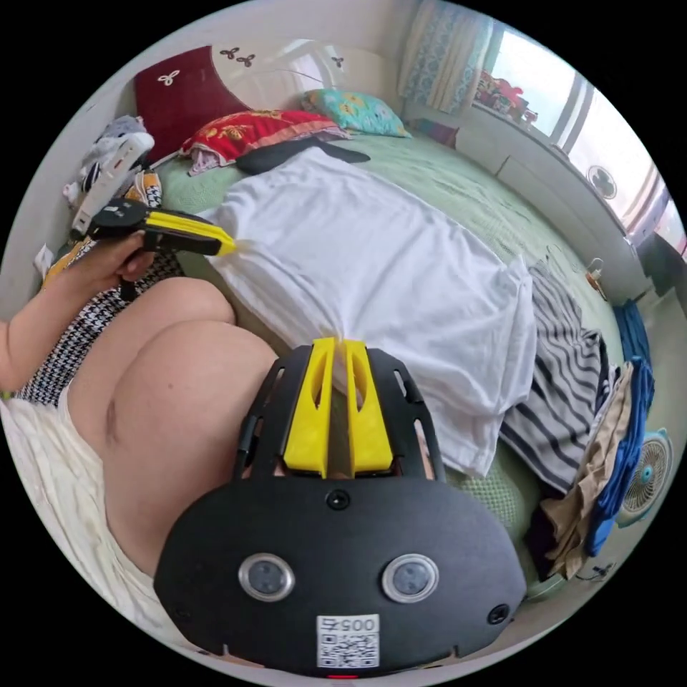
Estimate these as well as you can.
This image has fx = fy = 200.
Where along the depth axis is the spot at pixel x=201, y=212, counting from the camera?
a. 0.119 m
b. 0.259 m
b
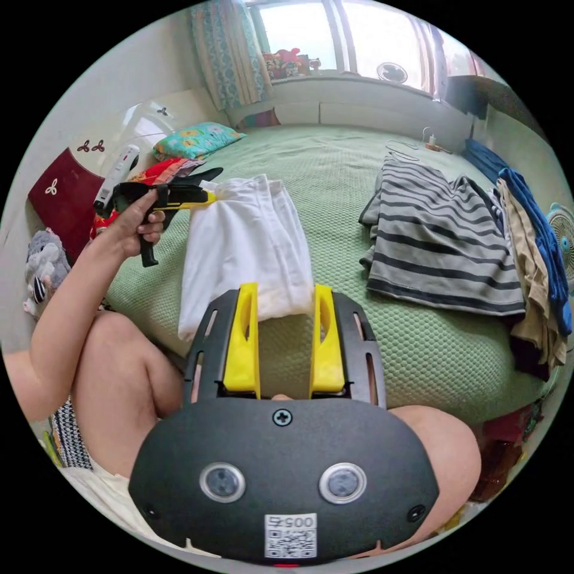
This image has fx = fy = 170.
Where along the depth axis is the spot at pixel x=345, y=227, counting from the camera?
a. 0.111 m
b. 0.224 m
b
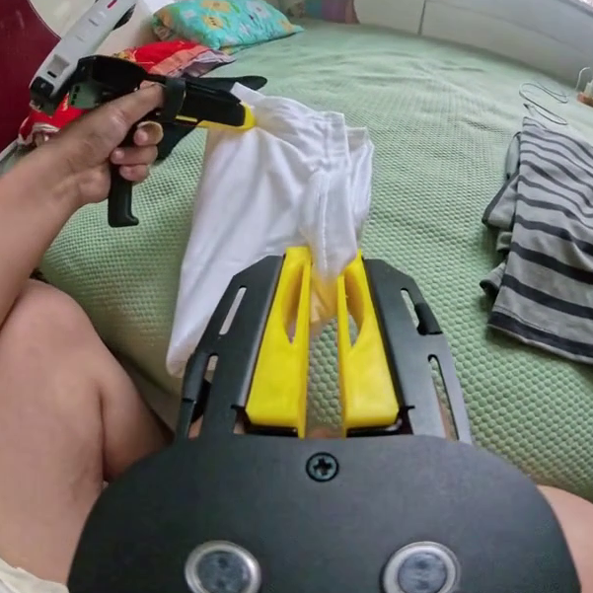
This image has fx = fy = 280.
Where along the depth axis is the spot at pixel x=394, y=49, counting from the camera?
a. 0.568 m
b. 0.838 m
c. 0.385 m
a
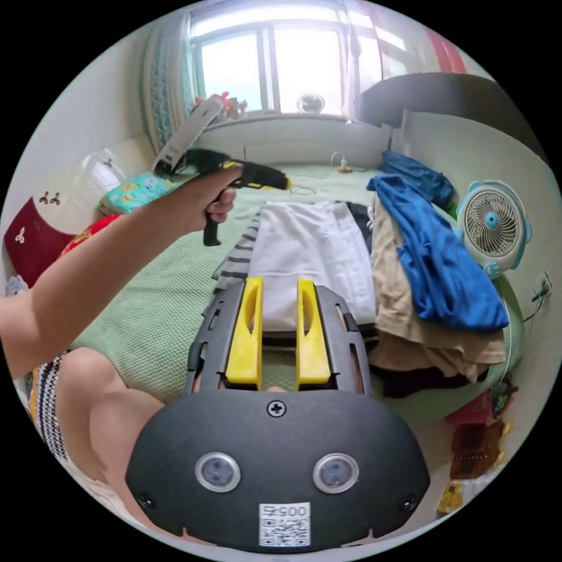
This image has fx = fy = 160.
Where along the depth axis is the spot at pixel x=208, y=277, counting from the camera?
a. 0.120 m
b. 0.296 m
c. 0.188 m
b
